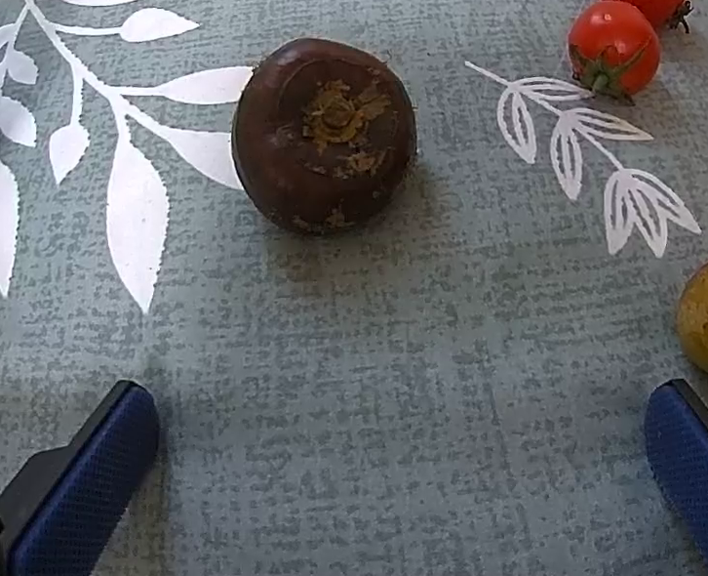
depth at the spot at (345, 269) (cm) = 13.0
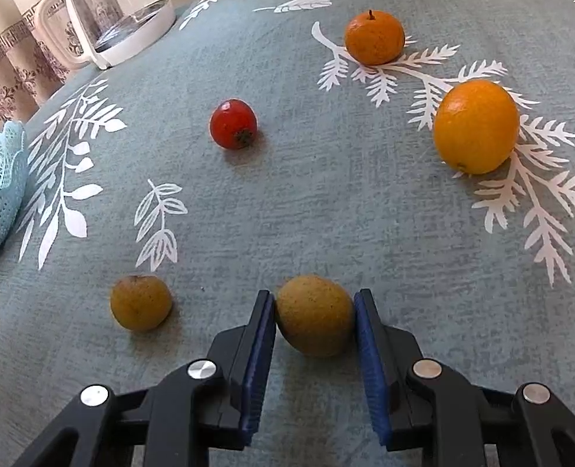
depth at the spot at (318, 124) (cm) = 19.5
